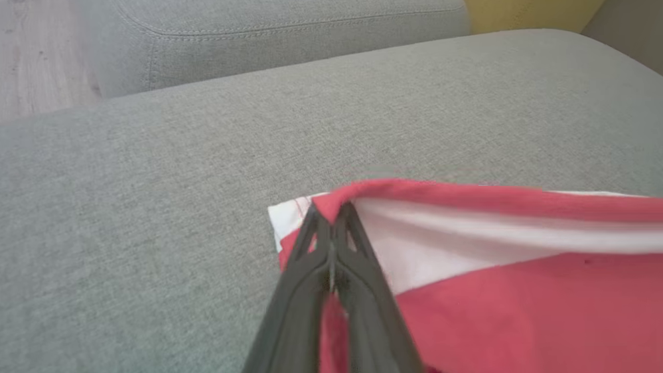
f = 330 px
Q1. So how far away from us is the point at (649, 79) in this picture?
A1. 0.376 meters

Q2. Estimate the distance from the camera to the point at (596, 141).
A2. 0.239 meters

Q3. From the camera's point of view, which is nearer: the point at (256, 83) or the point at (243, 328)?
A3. the point at (243, 328)

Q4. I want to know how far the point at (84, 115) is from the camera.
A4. 0.182 meters

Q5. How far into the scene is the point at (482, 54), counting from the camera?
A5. 0.324 meters

